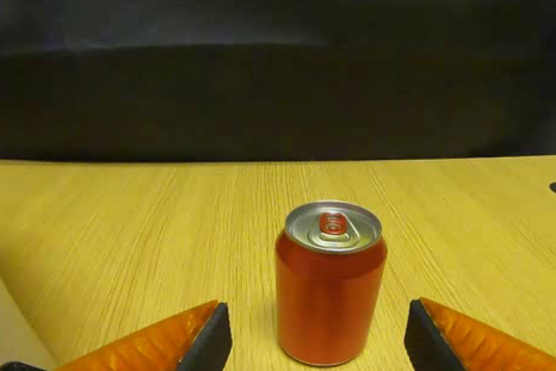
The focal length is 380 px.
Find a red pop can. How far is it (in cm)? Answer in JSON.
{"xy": [332, 249], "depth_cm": 17.7}
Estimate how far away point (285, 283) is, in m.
0.191
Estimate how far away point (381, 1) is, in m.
0.418
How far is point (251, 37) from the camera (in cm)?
41.2
